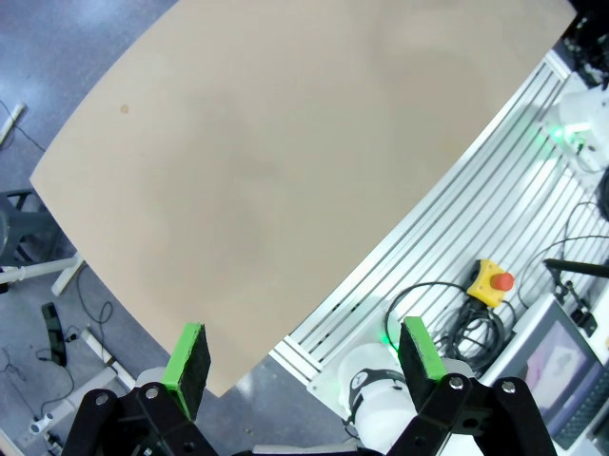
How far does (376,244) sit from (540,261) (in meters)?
0.469

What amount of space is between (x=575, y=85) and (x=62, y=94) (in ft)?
7.244

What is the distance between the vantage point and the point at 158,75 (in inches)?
21.75

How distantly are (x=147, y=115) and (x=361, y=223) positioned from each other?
0.424m

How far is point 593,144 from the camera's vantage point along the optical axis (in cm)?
60.1

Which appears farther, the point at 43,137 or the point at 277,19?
the point at 43,137

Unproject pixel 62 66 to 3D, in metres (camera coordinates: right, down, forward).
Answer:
(-1.346, -0.945, 1.435)

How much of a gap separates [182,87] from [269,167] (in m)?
0.222

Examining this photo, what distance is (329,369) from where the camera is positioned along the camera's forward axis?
0.705 meters

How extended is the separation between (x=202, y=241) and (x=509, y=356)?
0.679 meters

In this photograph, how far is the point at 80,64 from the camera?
143.2cm

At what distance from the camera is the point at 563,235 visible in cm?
68.1

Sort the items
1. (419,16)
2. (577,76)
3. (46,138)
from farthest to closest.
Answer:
(46,138) → (577,76) → (419,16)

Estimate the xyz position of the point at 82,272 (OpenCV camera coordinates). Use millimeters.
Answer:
(-1087, 182, 1464)

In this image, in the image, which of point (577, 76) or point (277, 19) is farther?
point (577, 76)

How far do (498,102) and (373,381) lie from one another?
1.819 ft

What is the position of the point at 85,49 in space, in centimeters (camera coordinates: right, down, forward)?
(-118.8, -101.5, 142.7)

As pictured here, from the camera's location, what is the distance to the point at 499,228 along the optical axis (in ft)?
2.248

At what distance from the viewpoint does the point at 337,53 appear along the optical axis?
21.37 inches

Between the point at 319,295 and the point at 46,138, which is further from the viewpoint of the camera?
the point at 46,138

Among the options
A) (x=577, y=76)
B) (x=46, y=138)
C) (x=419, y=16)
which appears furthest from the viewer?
(x=46, y=138)

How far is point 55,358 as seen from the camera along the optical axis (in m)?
1.457

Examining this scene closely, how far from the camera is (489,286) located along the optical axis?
0.624 meters
